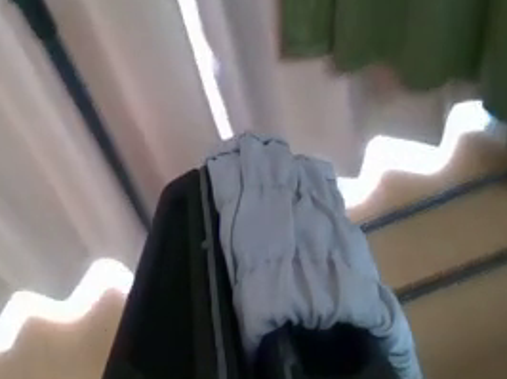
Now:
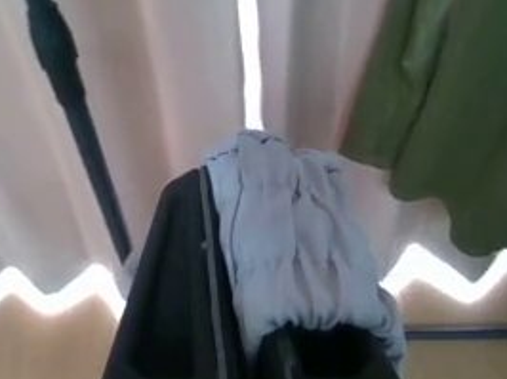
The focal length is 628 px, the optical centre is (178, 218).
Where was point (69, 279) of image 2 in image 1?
[78, 279]
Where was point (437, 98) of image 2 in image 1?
out of view
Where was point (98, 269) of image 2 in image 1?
[104, 263]
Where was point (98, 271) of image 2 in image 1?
[104, 264]
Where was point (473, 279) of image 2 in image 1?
[436, 142]
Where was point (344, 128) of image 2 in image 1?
[277, 31]
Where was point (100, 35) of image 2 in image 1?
hidden
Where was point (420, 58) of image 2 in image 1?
out of view
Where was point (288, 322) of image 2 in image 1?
on the gripper
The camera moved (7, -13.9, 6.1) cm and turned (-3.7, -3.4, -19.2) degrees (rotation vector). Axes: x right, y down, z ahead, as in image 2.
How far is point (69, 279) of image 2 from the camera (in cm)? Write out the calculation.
Same point in image 1: (78, 279)
Lens distortion: small
Corrected for the turn = (78, 279) rotated by (3.7, 3.4, 19.2) degrees = (108, 209)
Disparity in y = 209 - 279 = -70 px
Pixels from centre = 209 - 218 = -9 px
Depth = (focal length * move down - pixels from centre * move ahead) / disparity = (628 * (-13.9) - (-9) * 6.1) / (-70) = (-8729.2 - (-54.9)) / (-70) = -8674.3 / (-70) = 123.9 cm
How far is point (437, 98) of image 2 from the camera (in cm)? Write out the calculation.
Same point in image 1: out of view, so can't triangulate
Estimated depth ≈ 66.1 cm
